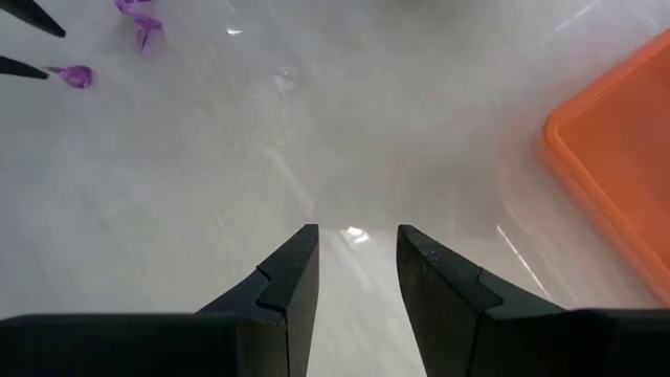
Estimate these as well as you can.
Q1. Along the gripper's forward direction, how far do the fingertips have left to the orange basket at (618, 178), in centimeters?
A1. Approximately 6.7 centimeters.

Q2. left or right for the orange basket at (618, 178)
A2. My answer: right.

